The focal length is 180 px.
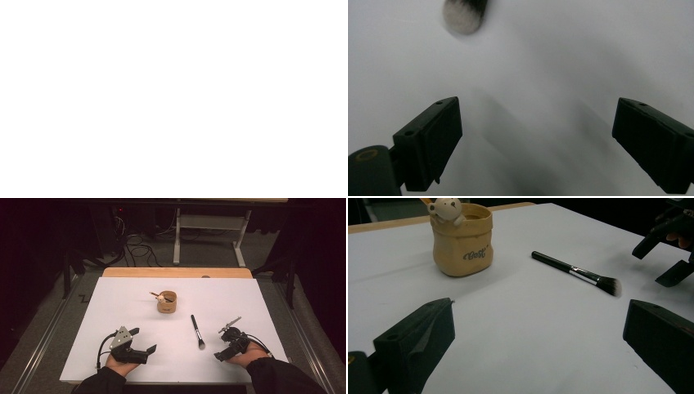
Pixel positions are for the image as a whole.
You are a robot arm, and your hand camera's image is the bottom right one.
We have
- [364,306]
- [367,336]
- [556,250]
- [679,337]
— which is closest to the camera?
[679,337]

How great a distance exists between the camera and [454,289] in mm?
229

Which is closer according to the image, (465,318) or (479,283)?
(465,318)

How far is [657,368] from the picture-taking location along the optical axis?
0.072 m

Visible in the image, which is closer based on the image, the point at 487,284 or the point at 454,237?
the point at 454,237

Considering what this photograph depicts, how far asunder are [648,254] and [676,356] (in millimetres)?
404

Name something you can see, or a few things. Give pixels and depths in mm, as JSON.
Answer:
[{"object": "brush", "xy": [576, 272], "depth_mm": 277}]

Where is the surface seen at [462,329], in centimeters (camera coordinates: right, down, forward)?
(-6.1, 3.5, 18.4)

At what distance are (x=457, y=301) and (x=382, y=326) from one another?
0.077m

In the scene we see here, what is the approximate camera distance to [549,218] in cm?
48.9

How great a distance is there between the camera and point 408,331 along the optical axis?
0.193ft

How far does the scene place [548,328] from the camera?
0.198m

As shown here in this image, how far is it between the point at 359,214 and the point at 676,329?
5.955ft

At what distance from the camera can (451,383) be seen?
14.3cm

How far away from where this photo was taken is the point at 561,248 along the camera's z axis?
0.354m

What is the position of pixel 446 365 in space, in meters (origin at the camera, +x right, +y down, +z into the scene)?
(-0.065, 0.060, 0.153)

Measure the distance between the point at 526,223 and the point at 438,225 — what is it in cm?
28.1

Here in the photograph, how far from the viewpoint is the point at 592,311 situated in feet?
0.750
